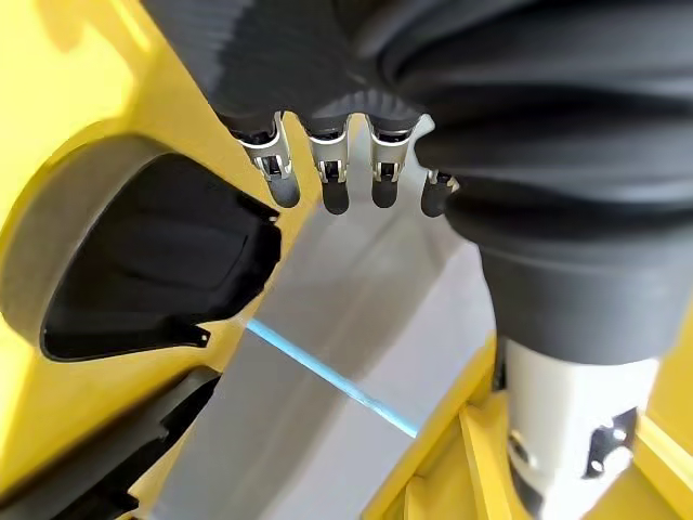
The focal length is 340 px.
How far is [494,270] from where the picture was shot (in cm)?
6.5

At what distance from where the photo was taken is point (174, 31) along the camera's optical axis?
0.228ft

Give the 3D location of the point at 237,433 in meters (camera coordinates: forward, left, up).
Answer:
(0.904, 0.309, -0.412)

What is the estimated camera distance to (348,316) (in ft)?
2.732

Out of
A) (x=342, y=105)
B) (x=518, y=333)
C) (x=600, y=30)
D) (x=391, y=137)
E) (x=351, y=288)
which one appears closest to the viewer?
(x=600, y=30)

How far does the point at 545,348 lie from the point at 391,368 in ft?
2.703

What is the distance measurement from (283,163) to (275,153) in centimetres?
1.0

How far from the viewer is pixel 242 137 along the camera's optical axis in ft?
0.425

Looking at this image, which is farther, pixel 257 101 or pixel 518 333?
pixel 257 101

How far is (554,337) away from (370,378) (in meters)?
0.841

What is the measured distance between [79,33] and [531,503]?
0.811 ft

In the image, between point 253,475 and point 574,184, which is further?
point 253,475

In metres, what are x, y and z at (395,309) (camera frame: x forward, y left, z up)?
(0.819, -0.102, -0.073)

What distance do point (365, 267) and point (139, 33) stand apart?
2.122 ft

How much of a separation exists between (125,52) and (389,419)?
34.31 inches

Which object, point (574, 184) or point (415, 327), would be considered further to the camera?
point (415, 327)

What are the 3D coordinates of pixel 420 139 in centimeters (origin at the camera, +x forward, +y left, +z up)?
(6.9, -1.4, 2.9)

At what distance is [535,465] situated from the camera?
73 millimetres

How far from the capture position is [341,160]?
0.167m

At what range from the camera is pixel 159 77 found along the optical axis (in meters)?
0.206

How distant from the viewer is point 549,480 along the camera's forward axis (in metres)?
0.072

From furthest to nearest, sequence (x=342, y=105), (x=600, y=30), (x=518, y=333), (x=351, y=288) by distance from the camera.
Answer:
(x=351, y=288), (x=342, y=105), (x=518, y=333), (x=600, y=30)

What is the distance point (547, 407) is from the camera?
66 mm
